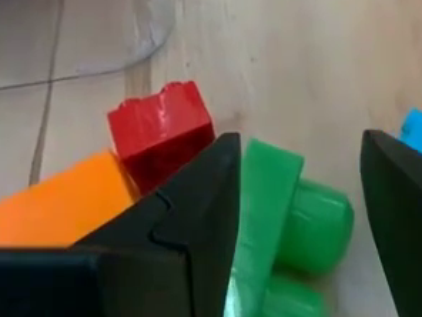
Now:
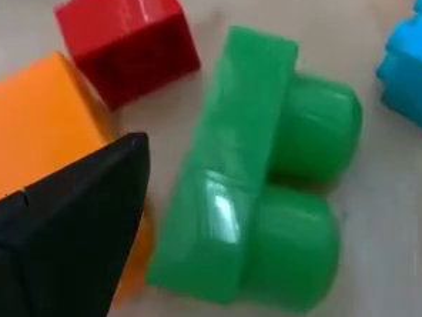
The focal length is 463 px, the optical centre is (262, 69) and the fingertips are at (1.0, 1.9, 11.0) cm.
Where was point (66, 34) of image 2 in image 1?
[115, 136]
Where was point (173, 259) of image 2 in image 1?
out of view
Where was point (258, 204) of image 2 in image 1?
[264, 294]
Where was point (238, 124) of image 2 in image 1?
[252, 225]
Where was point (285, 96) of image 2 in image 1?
[291, 201]
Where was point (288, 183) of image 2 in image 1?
[292, 277]
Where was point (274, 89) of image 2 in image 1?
[282, 196]
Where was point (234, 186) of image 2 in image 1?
[242, 278]
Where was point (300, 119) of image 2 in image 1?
[302, 222]
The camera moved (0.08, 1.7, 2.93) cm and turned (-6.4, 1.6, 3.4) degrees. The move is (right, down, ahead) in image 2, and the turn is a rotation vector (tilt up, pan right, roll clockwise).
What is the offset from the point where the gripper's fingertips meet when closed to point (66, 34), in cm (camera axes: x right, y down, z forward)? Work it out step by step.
Same point in image 1: (115, 136)
Lens distortion: small
Without the rotation = (115, 136) rotated by (6.4, -1.6, -3.4) degrees = (105, 93)
Shift in y = 93 - 34 = 59 px
Pixels from centre = 93 - 69 = 24 px
Depth = (focal length · move down - pixels from centre · move ahead) / shift = (463 · 1.7 - 24 · 2.93) / 59 = (787.1 - 70.32) / 59 = 716.78 / 59 = 12.1 cm
Right of the camera = (x - centre x) · depth / focal length = (66 - 262) · 12.1 / 463 = -5.1 cm
Down from the camera = (y - centre y) · depth / focal length = (34 - 69) · 12.1 / 463 = -0.9 cm
From the fingertips = (right, down, depth) - fingertips = (-5.1, -0.9, 12.1) - (1.0, 1.9, 11.0) = (-6.1, -2.8, 1.1) cm
Between the fingers? no
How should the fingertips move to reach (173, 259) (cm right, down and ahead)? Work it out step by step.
Same point in image 1: out of view, so can't triangulate
Estimated depth ≈ 9.2 cm
Right of the camera = (x - centre x) · depth / focal length = (173 - 262) · 9.2 / 463 = -1.8 cm
Down from the camera = (y - centre y) · depth / focal length = (259 - 69) · 9.2 / 463 = 3.8 cm
From the fingertips = (right, down, depth) - fingertips = (-1.8, 3.8, 9.2) - (1.0, 1.9, 11.0) = (-2.8, 1.9, -1.8) cm
Between the fingers? maybe
